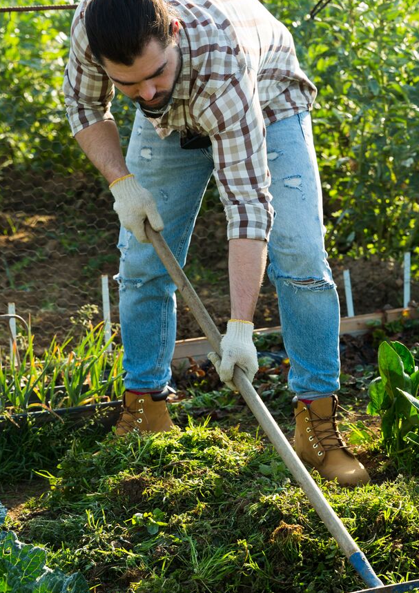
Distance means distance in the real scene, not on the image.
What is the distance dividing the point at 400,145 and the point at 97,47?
2685mm

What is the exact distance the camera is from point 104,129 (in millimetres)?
3095

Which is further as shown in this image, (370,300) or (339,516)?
(370,300)

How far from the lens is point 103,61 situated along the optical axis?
2.46 metres

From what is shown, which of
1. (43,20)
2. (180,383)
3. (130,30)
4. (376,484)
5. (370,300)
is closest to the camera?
(130,30)

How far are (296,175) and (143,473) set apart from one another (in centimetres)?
101

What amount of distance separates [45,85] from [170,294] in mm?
2987

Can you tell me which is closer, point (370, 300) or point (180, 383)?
point (180, 383)

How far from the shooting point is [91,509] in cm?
290

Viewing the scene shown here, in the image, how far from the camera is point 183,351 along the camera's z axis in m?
4.29

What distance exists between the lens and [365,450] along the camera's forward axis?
3.24 m

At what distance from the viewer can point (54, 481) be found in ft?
10.2

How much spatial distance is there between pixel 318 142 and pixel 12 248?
177 cm

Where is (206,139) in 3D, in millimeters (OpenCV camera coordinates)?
(-7, -466, 2998)

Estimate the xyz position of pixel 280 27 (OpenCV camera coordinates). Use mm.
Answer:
(220, -824, 3118)

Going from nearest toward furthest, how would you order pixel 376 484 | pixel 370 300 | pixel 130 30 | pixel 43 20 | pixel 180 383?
pixel 130 30 → pixel 376 484 → pixel 180 383 → pixel 370 300 → pixel 43 20

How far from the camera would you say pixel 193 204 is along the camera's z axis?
3220 mm

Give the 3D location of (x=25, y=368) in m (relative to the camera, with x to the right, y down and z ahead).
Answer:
(-0.66, 0.26, 3.60)

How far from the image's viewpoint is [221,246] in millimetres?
5377

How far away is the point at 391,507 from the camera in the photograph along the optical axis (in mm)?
2692

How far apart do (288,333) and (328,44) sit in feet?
7.65

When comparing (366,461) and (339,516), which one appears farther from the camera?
(366,461)

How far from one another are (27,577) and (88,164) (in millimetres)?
3898
